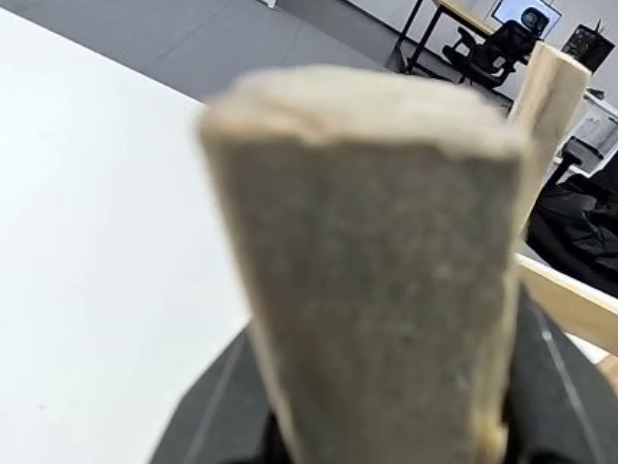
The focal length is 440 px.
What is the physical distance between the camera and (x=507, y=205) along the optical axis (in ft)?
0.150

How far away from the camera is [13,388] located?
0.753 feet

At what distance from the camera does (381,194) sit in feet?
0.154

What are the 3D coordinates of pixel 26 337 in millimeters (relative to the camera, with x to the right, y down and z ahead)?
(-147, 56, 251)

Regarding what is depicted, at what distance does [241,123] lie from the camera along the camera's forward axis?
4.7cm

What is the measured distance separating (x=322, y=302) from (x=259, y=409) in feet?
0.058

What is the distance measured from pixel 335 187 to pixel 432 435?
35 mm

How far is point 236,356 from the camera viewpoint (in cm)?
6.5

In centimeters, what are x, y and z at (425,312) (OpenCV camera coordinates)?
(1.4, 1.0, 5.1)

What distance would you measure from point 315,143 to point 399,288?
0.019 metres

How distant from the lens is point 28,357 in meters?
0.243

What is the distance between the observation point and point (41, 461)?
21.1 cm

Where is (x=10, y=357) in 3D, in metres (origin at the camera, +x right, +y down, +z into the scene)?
(-0.148, 0.064, 0.240)

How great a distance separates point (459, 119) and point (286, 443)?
0.154ft

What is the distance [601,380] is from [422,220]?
0.035m

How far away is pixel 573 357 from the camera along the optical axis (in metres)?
0.056

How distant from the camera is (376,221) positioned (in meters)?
0.048
